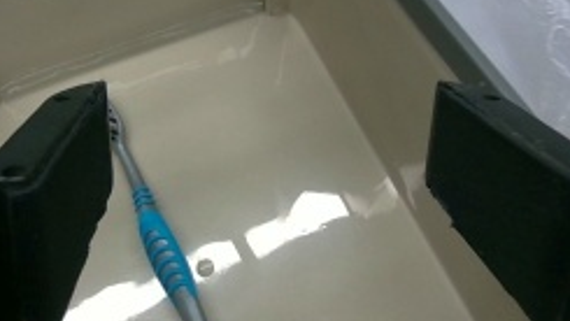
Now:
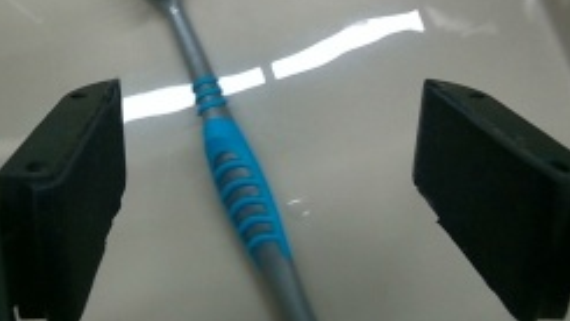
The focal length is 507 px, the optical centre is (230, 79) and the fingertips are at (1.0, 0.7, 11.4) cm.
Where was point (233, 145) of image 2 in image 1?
[158, 226]
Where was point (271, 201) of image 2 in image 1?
[183, 261]
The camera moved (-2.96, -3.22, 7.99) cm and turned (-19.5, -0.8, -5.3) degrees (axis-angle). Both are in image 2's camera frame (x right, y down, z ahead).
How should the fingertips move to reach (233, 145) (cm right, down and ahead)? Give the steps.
Match in image 1: (158, 226)
Lens distortion: small
Without the rotation = (158, 226) rotated by (19.5, 0.8, 5.3) degrees = (163, 43)
Shift in y = 43 - 145 = -102 px
Pixels from centre = 43 - 79 = -36 px
Depth = (focal length · move down - pixels from centre · move ahead) / shift = (507 · (-3.22) - (-36) · 7.99) / (-102) = (-1632.54 - (-287.64)) / (-102) = -1344.9 / (-102) = 13.2 cm
Right of the camera = (x - centre x) · depth / focal length = (233 - 230) · 13.2 / 507 = 0.1 cm
Down from the camera = (y - centre y) · depth / focal length = (145 - 79) · 13.2 / 507 = 1.7 cm
From the fingertips = (right, down, depth) - fingertips = (0.1, 1.7, 13.2) - (1.0, 0.7, 11.4) = (-0.9, 1.0, 1.8) cm
Between the fingers? maybe
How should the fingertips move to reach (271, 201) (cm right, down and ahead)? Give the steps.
Match in image 1: (183, 261)
Lens distortion: small
Without the rotation = (183, 261) rotated by (19.5, 0.8, 5.3) degrees = (185, 77)
Shift in y = 77 - 201 = -124 px
Pixels from centre = 77 - 79 = -2 px
Depth = (focal length · move down - pixels from centre · move ahead) / shift = (507 · (-3.22) - (-2) · 7.99) / (-124) = (-1632.54 - (-15.98)) / (-124) = -1616.56 / (-124) = 13.0 cm
Right of the camera = (x - centre x) · depth / focal length = (271 - 230) · 13.0 / 507 = 1.1 cm
Down from the camera = (y - centre y) · depth / focal length = (201 - 79) · 13.0 / 507 = 3.1 cm
From the fingertips = (right, down, depth) - fingertips = (1.1, 3.1, 13.0) - (1.0, 0.7, 11.4) = (0.1, 2.4, 1.6) cm
Between the fingers? no
